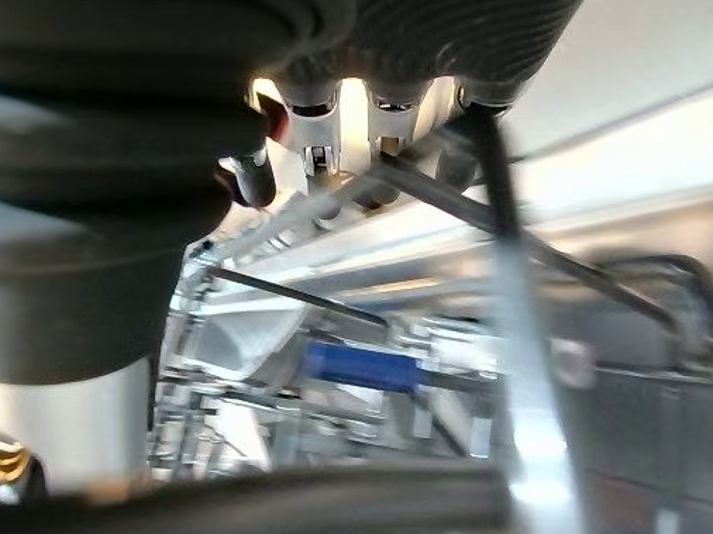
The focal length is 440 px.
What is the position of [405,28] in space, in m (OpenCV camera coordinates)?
(0.008, -0.039, 0.079)

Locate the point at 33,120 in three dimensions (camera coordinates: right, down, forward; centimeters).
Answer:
(-3.3, -1.5, 4.5)

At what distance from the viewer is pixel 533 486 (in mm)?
122

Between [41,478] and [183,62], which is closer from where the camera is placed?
[183,62]

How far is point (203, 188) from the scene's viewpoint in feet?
0.201

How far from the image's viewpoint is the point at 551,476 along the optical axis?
0.122 meters

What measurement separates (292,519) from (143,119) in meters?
0.064

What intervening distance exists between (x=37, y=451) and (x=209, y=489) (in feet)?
0.101

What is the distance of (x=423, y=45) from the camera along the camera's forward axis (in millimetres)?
85

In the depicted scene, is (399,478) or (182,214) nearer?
(182,214)

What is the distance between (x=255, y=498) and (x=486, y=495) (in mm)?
62

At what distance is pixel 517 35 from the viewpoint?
85mm

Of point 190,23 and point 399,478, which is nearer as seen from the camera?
point 190,23

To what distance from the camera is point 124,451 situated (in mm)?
76

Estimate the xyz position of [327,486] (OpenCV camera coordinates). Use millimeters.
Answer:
(-6, 43, 83)

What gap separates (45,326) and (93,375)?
0.011 m

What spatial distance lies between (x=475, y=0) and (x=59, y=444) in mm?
97

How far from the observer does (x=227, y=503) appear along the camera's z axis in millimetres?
66

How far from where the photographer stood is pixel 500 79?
11.2cm

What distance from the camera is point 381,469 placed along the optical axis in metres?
0.090

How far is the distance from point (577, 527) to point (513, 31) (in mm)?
123
